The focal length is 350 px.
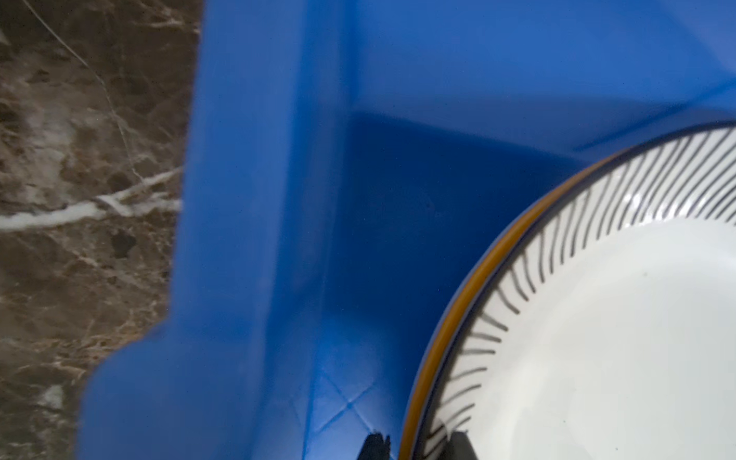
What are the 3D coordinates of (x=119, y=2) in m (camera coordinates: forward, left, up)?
(0.143, 0.086, 0.075)

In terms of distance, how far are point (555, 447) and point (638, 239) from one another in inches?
2.82

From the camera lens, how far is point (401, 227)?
5.49 inches

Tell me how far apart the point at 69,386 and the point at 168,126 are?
9.5 centimetres

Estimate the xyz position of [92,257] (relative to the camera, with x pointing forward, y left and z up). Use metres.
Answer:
(0.140, 0.098, -0.010)

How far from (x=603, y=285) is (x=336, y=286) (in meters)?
0.096

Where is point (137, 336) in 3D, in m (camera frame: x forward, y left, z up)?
(0.140, 0.084, -0.038)

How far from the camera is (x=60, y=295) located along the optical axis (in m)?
0.139

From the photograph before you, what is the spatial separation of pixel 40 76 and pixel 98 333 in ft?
0.281

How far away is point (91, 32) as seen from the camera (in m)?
0.142

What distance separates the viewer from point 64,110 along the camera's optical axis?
0.141 metres

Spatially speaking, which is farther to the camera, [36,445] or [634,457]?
[36,445]

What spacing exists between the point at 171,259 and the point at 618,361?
16.6cm

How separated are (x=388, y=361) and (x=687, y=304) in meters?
0.112

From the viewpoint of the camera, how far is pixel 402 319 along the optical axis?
0.139m

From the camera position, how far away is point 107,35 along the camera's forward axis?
14.3 cm

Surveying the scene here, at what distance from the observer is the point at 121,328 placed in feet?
0.457

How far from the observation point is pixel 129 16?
14.3 cm

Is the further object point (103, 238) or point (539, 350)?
point (103, 238)

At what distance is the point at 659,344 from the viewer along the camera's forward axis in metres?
0.110

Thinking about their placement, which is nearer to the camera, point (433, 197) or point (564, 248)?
point (564, 248)
